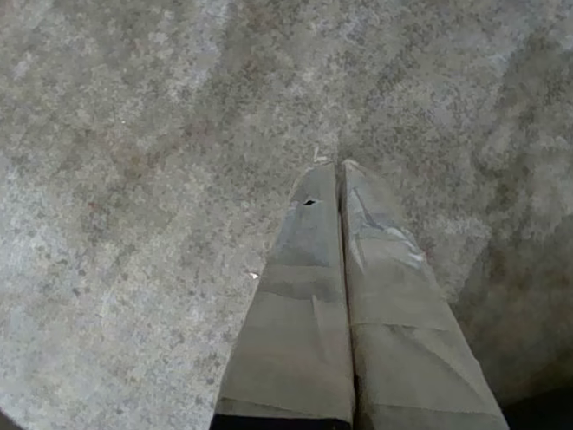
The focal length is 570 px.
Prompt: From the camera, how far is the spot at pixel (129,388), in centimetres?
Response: It's roughly 57.0 centimetres from the lens.

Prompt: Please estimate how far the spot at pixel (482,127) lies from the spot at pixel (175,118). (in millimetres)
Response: Just about 285 millimetres.

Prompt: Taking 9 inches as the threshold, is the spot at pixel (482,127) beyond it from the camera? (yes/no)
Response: Yes.

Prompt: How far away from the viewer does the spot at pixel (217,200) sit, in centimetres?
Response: Estimated at 53.5 centimetres.

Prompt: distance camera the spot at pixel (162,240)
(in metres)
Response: Looks like 0.543 metres.

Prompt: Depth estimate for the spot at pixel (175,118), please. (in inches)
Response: Depth: 20.6 inches.

